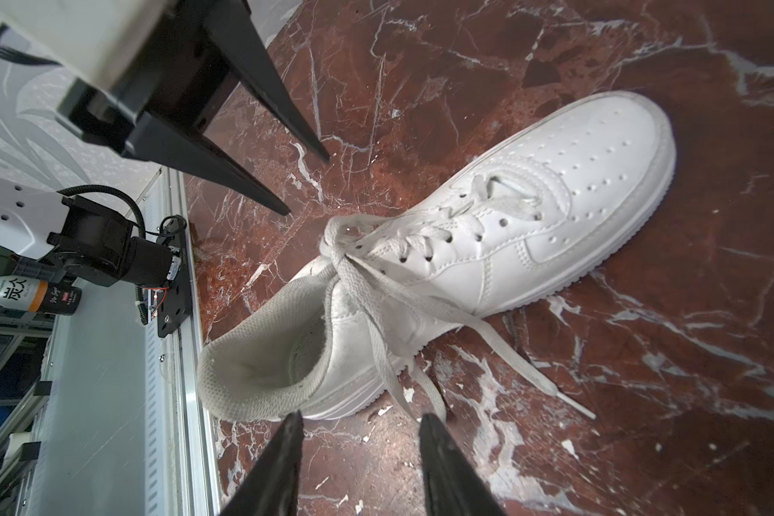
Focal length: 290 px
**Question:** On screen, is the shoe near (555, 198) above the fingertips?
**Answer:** Yes

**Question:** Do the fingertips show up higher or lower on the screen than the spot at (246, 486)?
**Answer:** Higher

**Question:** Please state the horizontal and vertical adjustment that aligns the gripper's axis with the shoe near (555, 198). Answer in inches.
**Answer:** Right: 4 in, up: 2 in

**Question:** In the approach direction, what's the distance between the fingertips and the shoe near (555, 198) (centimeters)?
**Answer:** 7 cm

